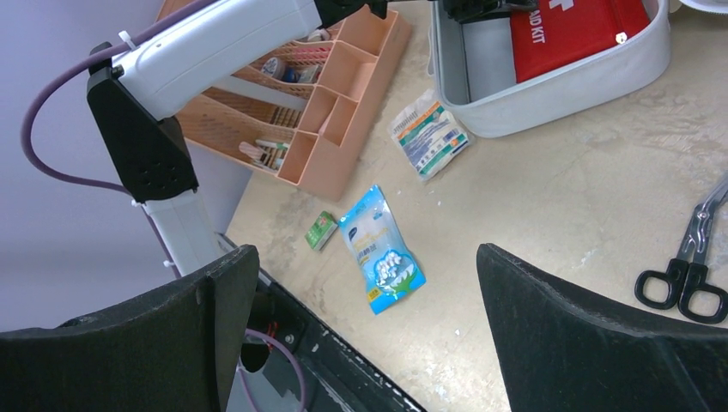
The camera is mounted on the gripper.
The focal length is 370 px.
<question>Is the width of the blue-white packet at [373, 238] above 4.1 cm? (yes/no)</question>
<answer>yes</answer>
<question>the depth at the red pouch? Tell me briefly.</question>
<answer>Somewhere near 41.8 cm.</answer>
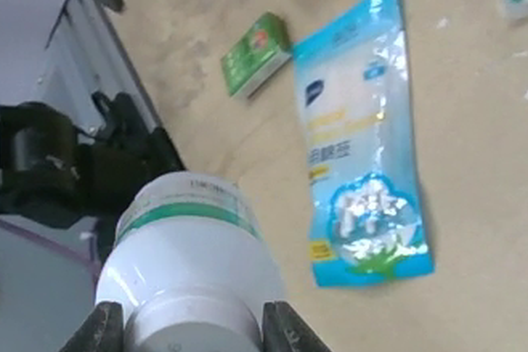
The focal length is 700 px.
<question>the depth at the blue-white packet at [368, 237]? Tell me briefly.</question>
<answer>Somewhere near 40.6 cm.</answer>
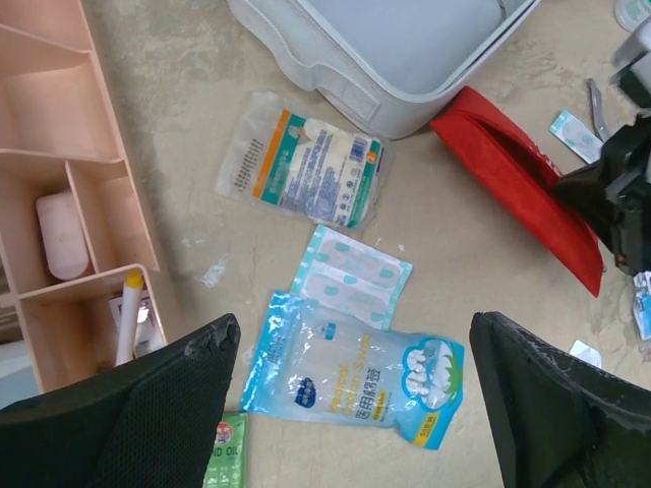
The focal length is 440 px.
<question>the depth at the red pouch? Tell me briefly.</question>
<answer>Somewhere near 32.9 cm.</answer>
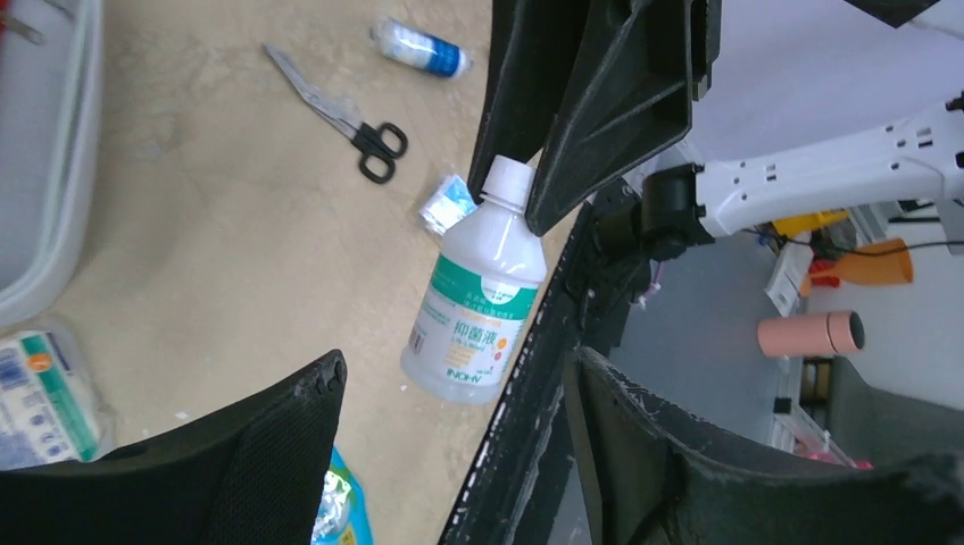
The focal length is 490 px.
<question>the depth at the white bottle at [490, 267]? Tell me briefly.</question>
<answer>Somewhere near 18.3 cm.</answer>
